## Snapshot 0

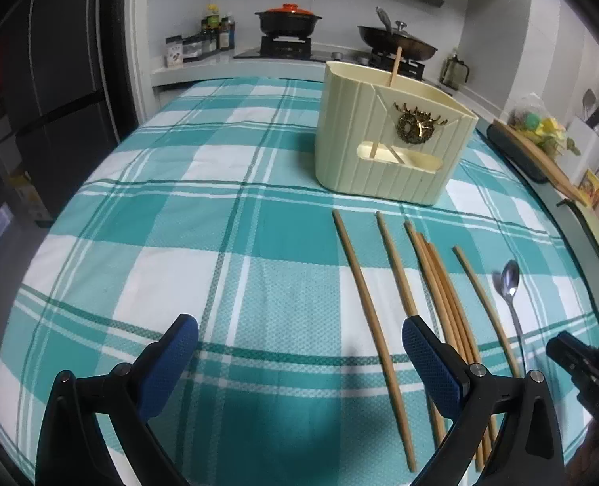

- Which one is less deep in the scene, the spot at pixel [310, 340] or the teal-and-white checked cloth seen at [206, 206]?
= spot at pixel [310, 340]
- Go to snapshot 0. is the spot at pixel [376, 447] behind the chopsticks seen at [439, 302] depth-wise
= no
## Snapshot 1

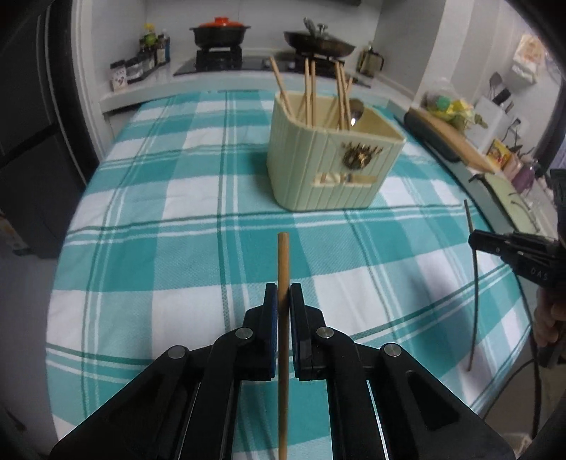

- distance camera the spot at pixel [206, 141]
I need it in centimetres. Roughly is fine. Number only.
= 37
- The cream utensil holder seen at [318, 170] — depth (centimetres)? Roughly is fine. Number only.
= 24
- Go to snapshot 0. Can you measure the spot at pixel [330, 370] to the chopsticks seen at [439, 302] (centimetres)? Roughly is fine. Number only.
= 11
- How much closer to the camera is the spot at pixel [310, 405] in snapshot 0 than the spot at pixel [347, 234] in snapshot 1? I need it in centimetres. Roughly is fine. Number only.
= 15
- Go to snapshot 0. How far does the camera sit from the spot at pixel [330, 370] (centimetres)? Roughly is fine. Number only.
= 14
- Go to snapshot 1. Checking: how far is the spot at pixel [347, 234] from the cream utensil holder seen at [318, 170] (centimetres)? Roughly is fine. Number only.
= 10
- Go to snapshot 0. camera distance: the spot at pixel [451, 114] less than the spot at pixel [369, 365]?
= no
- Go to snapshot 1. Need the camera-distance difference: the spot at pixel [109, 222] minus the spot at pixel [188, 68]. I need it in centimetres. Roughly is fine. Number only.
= -34
